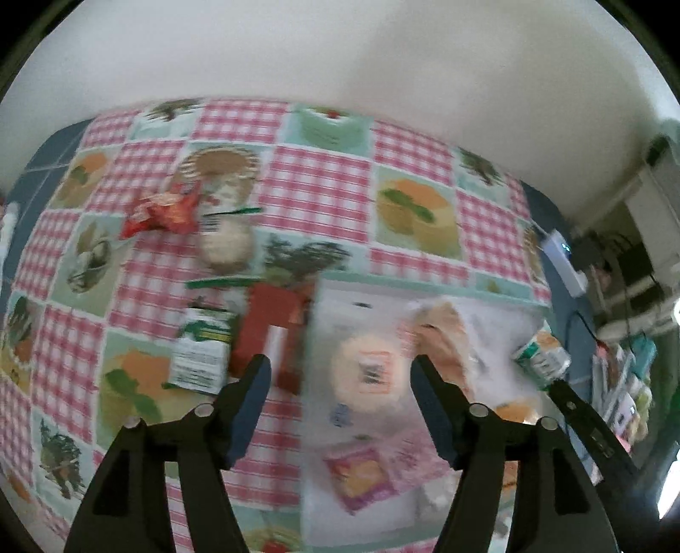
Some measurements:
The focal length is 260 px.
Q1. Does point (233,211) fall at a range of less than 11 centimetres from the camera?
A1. Nope

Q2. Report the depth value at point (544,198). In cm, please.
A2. Estimated at 39.9 centimetres.

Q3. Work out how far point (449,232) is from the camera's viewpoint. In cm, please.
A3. Estimated at 28.5 centimetres.

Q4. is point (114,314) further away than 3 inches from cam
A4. Yep

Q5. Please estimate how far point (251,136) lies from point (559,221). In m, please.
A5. Roughly 0.586 metres.

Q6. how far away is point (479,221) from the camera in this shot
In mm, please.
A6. I'd estimate 306 millimetres.

